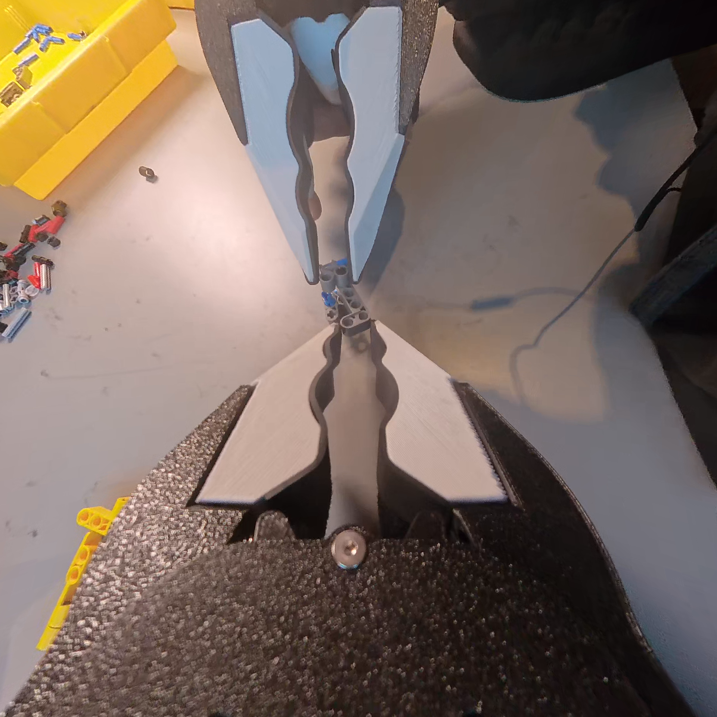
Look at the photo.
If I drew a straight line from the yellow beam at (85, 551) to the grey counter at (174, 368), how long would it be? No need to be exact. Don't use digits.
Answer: ten centimetres
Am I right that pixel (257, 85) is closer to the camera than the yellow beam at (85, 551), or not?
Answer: yes
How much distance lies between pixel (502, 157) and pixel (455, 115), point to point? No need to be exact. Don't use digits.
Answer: five centimetres
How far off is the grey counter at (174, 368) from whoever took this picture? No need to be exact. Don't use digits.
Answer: nineteen centimetres
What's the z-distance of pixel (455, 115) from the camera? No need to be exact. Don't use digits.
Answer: twenty-one centimetres
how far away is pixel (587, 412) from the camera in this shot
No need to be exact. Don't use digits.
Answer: fourteen centimetres
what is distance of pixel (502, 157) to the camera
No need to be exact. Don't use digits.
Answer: twenty centimetres
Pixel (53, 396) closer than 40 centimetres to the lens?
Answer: yes
